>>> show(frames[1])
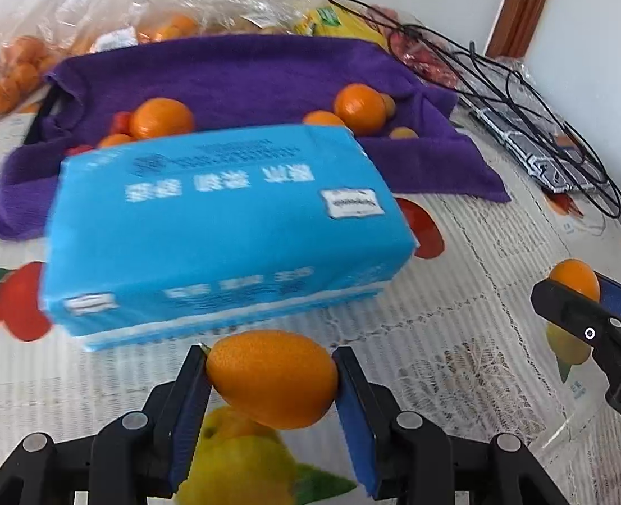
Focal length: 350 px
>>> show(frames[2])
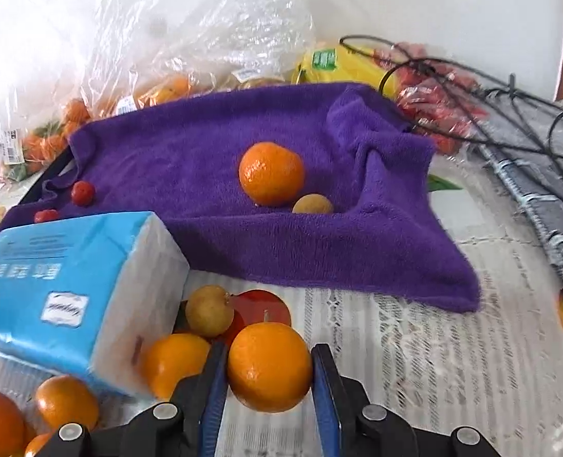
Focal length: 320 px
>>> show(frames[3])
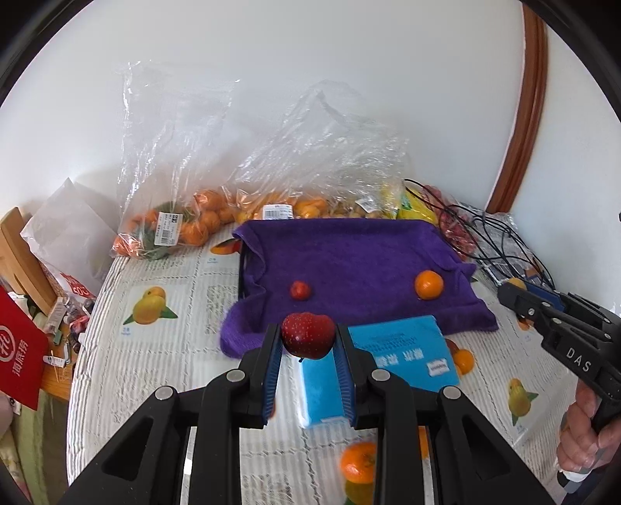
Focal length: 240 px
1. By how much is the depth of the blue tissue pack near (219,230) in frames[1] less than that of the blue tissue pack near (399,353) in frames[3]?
0.076 m
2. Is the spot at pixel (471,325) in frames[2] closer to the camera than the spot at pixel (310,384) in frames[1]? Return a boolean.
false
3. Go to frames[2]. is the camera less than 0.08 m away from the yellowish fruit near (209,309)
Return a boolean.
false
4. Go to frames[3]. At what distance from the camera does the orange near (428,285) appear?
0.303 m
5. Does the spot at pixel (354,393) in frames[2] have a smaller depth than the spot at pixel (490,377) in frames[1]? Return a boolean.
true
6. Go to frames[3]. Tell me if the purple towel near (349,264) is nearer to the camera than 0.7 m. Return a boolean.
true
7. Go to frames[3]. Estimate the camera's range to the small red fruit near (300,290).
0.296 m
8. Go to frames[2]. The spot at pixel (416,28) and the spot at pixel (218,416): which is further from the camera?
the spot at pixel (416,28)
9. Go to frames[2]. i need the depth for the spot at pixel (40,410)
0.109 m
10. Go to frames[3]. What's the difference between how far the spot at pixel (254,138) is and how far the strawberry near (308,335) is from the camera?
0.271 m
